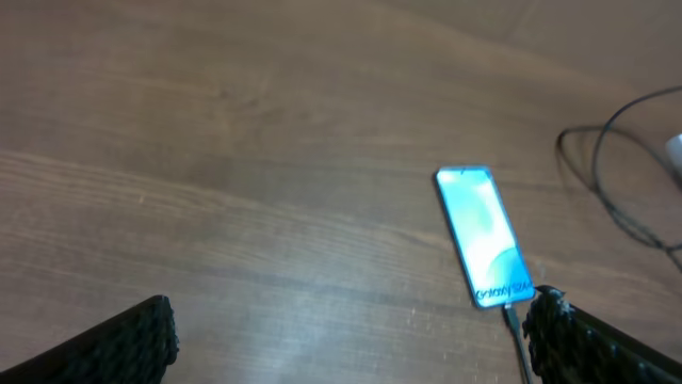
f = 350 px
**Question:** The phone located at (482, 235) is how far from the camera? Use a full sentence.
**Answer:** From where the picture was taken, the phone located at (482, 235) is about 38.1 cm away.

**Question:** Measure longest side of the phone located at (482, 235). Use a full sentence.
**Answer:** End to end, the phone located at (482, 235) spans about 15.9 cm.

